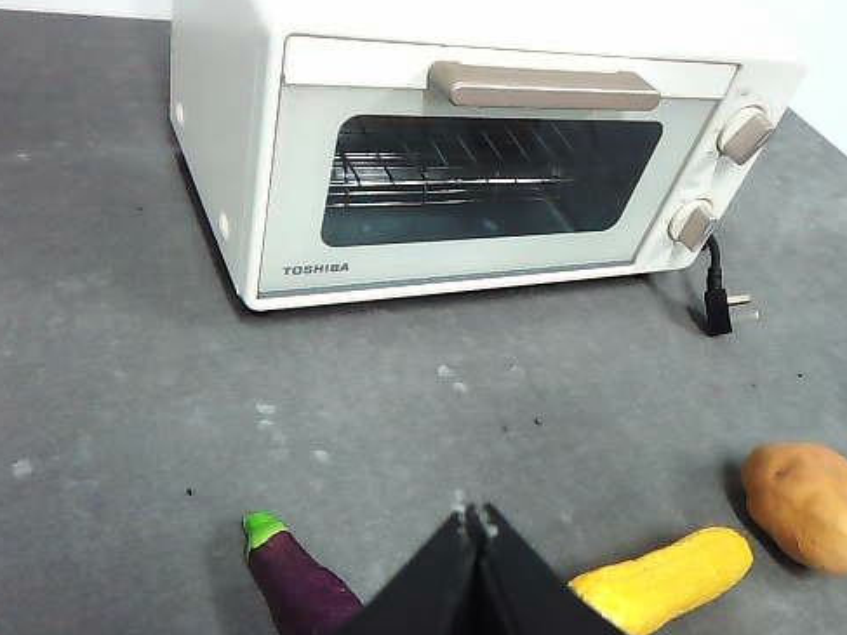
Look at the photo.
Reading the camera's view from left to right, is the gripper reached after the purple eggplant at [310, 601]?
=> yes
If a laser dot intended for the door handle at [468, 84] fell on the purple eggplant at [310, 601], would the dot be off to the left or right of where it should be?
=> left
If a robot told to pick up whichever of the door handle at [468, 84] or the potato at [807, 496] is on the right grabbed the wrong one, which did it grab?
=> the door handle
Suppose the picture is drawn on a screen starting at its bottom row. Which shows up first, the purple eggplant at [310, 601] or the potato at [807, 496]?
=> the purple eggplant
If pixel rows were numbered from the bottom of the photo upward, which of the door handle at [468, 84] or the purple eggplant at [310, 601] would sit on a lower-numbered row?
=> the purple eggplant
